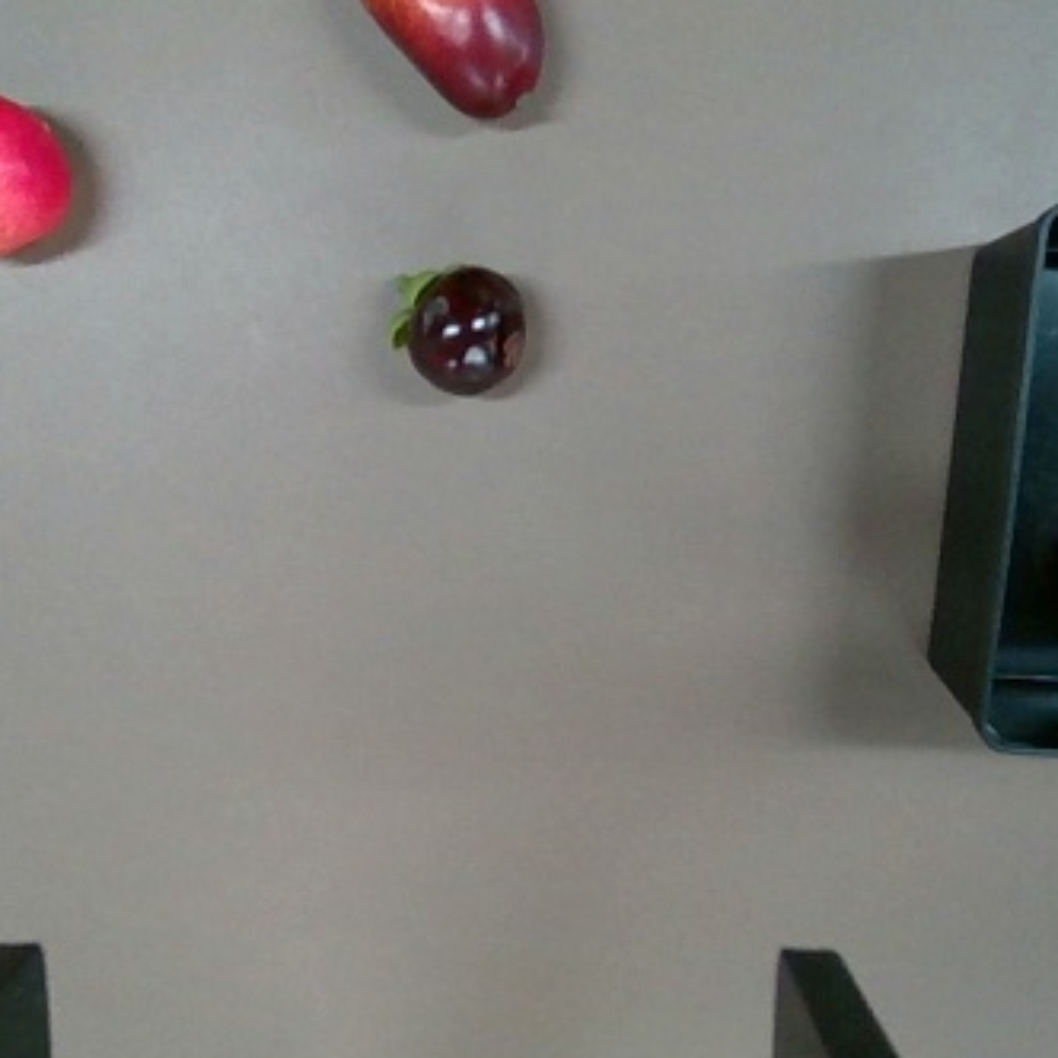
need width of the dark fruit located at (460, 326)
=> Probably around 6.4 centimetres.
